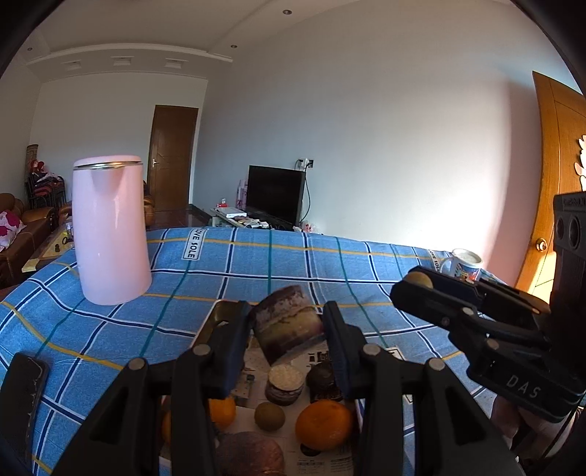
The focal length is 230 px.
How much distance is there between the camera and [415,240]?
47.91 inches

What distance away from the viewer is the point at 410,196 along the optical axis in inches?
47.17

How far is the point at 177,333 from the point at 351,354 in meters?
0.242

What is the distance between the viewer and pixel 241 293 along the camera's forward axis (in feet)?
1.180

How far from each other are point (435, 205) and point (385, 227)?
1.238 ft

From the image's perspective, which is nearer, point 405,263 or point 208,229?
point 208,229

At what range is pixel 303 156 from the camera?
5.961ft

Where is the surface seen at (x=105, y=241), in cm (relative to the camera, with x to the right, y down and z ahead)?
(-25.2, -1.2, 23.7)

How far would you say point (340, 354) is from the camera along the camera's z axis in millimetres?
81

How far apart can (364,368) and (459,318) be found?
0.060 meters

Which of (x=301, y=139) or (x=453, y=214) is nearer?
(x=453, y=214)

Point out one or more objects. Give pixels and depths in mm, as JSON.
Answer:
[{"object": "kiwi", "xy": [270, 416], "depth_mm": 147}, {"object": "blue plaid cloth", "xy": [256, 264], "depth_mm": 431}]

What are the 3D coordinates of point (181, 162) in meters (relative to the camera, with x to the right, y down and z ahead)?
(-2.053, -1.729, 3.785)

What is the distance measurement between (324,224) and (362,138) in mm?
736

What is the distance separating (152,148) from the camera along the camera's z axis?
327.7 cm

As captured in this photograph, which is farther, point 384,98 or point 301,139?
point 301,139

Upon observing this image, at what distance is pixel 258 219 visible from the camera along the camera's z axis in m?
2.078

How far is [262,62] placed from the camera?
81.20 inches
